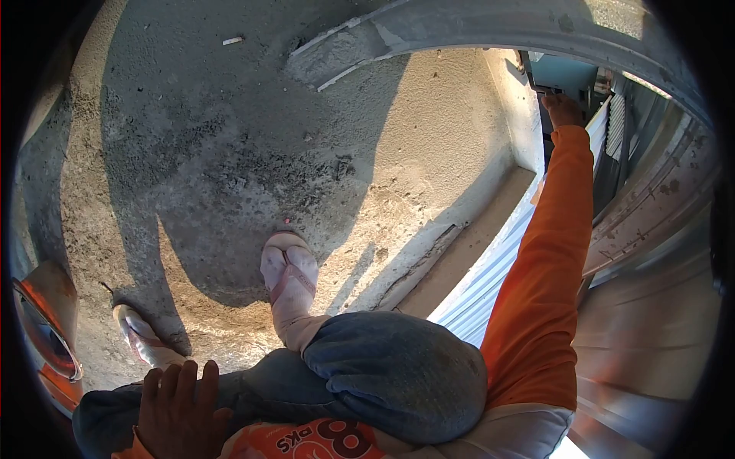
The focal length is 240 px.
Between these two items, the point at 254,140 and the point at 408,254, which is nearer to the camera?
the point at 254,140

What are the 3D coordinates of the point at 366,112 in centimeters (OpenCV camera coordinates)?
(-0.8, -20.6, 35.4)

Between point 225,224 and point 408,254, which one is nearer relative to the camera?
point 225,224

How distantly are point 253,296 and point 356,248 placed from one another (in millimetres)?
240

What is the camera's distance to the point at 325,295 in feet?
1.70

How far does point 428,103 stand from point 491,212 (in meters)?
0.37

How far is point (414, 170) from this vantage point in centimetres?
46.7

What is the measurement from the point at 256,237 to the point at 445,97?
1.495 ft

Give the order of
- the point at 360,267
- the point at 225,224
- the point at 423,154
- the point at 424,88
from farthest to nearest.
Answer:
the point at 360,267, the point at 423,154, the point at 424,88, the point at 225,224

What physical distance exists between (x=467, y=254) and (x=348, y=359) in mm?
491

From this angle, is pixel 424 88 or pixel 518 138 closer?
pixel 424 88

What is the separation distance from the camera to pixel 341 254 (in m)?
0.49

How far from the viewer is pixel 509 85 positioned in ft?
1.33

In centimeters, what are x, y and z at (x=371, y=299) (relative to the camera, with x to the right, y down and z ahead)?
(0.1, 16.5, 60.1)

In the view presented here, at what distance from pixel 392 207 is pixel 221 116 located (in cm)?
37.3

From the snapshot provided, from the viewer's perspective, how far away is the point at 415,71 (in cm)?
35.1

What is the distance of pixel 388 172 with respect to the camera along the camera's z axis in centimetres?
43.9

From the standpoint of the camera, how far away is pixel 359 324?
0.844ft

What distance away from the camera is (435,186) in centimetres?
51.5

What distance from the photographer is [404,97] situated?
0.37 metres

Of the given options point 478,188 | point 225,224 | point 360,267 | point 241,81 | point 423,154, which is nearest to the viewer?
point 241,81

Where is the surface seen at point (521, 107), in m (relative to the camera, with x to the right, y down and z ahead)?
(0.379, -0.323, 0.436)

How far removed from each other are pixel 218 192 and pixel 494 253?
0.67m
